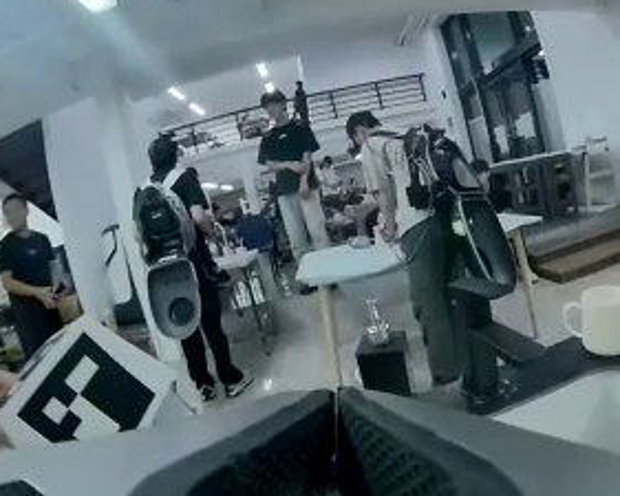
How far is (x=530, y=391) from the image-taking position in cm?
43.8

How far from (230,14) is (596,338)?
11.114 feet

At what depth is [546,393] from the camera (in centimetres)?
42.2

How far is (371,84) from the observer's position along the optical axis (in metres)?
4.835

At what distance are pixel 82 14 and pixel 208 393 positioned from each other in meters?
3.093

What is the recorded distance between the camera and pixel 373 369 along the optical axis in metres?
0.435

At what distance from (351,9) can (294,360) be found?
3.184m

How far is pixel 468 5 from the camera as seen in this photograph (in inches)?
106.31

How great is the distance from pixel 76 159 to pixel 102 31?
58.38 inches

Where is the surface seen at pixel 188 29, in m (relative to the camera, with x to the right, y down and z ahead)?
(-1.158, -2.010, 2.668)

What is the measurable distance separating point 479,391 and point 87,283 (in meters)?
3.996

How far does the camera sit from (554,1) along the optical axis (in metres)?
2.643

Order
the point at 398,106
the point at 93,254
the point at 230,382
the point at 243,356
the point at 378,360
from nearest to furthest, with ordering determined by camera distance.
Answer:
the point at 378,360
the point at 230,382
the point at 243,356
the point at 93,254
the point at 398,106

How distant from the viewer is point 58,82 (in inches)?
105.67

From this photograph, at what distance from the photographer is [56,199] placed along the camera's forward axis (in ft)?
10.254

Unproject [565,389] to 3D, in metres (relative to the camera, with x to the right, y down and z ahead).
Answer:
(0.388, 0.224, 0.415)

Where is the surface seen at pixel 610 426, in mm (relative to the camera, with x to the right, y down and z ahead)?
(401, 252, 327)

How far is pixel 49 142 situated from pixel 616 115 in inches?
262.14

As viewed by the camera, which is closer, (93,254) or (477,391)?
(477,391)

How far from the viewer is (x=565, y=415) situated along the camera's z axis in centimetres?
38.0

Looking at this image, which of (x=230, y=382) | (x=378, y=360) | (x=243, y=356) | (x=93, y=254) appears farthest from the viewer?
(x=93, y=254)

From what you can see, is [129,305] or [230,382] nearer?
[230,382]

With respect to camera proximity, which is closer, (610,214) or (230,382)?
(230,382)
